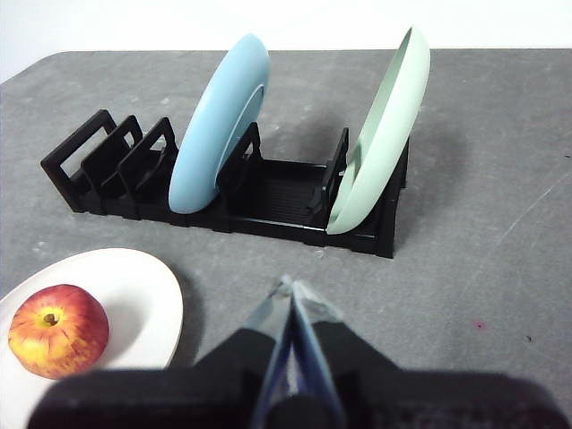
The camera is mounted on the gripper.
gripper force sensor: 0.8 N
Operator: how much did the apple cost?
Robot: Can't tell the apple's price from a photo.
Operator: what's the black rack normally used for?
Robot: It's normally used to hold dishes upright for drying or storage.
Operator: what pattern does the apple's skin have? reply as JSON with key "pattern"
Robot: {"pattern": "mottled red and yellow"}
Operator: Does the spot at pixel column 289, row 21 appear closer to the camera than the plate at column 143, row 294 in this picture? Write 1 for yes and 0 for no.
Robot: 0
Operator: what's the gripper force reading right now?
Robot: 0.8 N
